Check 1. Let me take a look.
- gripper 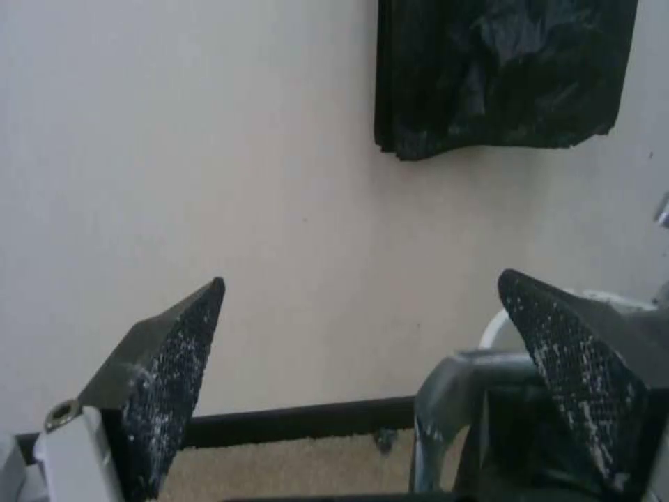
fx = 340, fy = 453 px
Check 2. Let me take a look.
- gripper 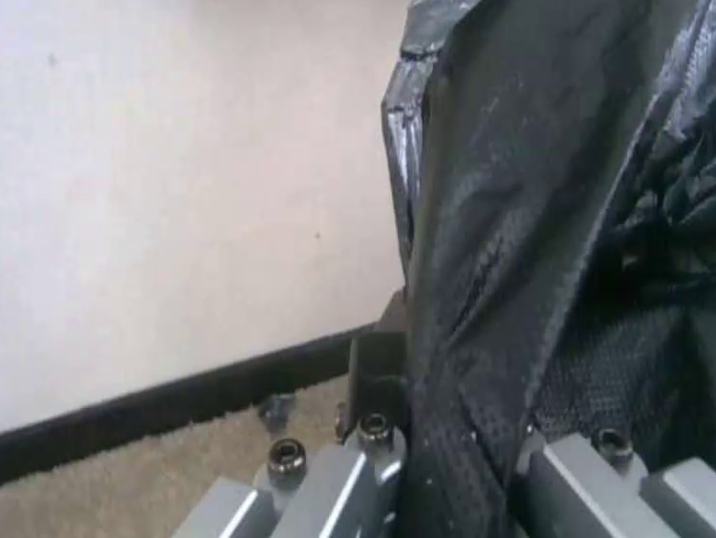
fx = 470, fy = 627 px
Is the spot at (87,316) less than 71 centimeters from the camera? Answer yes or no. yes
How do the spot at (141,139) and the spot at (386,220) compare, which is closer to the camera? spot at (141,139)
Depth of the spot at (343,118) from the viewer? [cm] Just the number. 44
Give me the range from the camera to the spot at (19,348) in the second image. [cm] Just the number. 45
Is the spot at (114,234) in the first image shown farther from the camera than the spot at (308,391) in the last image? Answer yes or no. no
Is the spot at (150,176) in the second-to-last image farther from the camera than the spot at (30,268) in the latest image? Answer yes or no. yes
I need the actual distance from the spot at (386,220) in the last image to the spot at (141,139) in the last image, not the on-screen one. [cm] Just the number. 25
